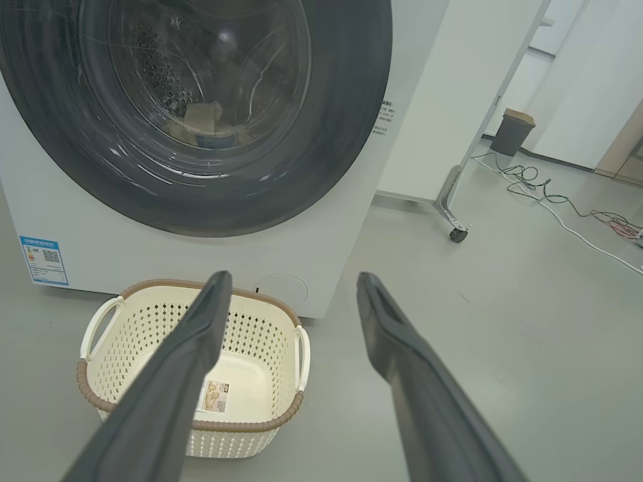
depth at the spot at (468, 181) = 201.5 cm.
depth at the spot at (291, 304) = 67.3 cm.
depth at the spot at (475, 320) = 91.0 cm.
